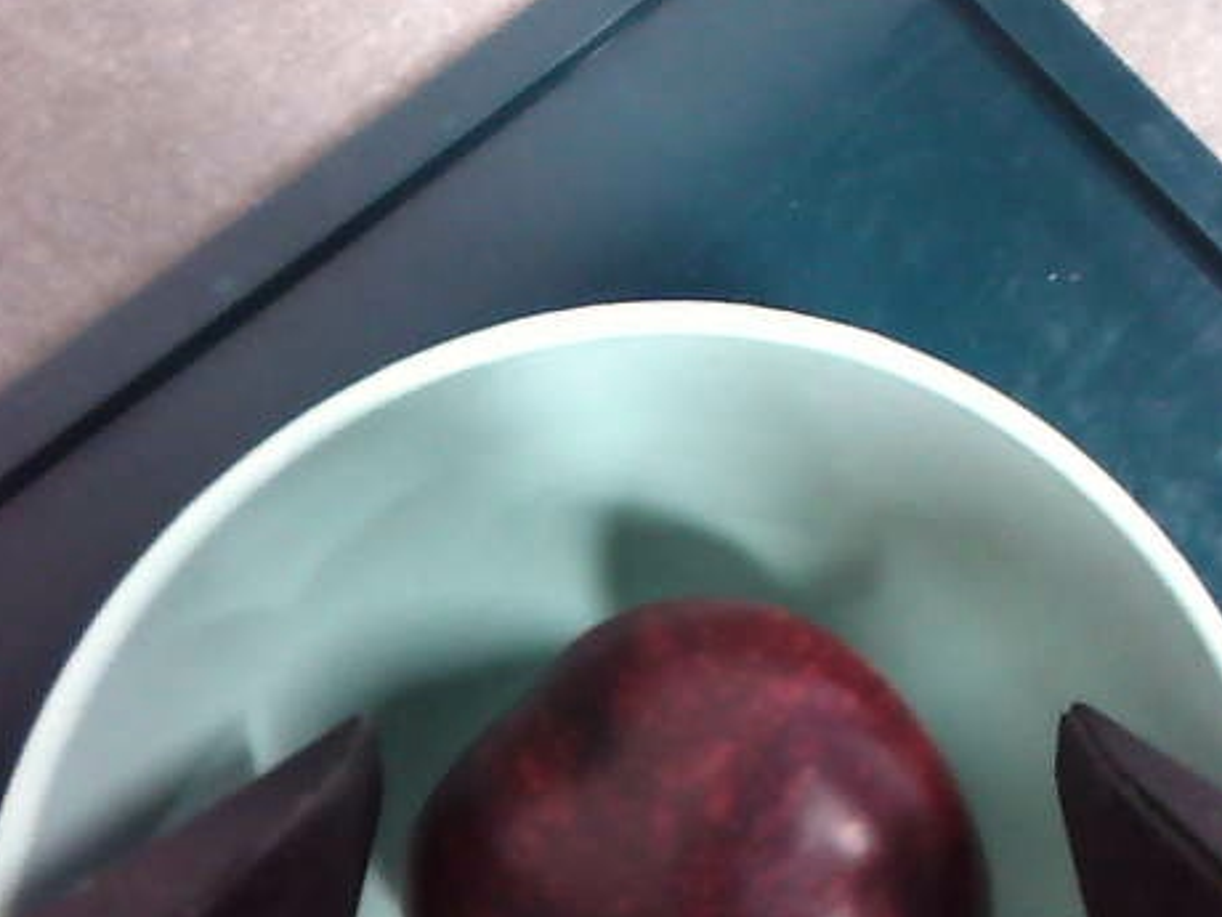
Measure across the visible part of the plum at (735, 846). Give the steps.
True size ≈ 5.5 cm
Endpoints: (410, 846), (978, 846)
Size in the image = 978 - 410 = 568 px
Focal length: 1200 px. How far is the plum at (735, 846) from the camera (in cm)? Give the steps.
Depth = focal length × true size / size in the image = 1200 × 5.5 / 568 = 11.6 cm
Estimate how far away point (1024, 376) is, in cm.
18.9
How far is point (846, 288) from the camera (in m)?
0.187
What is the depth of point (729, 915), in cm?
10.4
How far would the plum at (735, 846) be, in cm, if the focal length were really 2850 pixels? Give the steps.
Depth = focal length × true size / size in the image = 2850 × 5.5 / 568 = 27.6 cm
